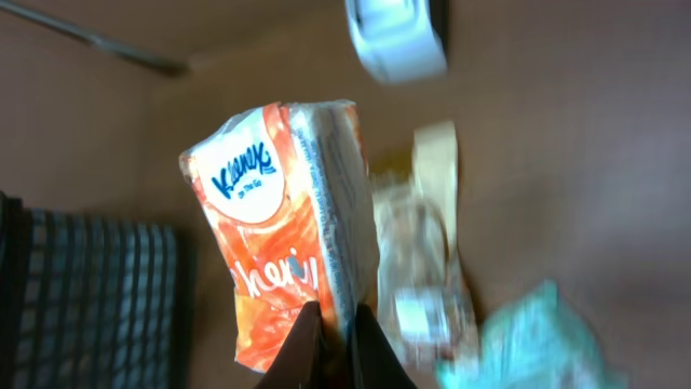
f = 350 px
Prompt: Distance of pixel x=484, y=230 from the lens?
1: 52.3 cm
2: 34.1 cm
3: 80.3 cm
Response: 2

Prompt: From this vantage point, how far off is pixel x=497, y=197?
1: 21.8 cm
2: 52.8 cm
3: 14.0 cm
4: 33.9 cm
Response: 4

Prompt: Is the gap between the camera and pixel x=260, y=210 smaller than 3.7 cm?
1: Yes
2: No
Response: 2

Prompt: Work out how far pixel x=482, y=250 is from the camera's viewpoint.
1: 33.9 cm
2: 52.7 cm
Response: 1

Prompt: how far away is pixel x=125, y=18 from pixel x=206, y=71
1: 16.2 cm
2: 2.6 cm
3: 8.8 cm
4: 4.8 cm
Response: 1

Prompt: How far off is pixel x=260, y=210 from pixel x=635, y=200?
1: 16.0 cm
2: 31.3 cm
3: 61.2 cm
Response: 2

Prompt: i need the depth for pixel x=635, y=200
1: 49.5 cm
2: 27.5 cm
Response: 2

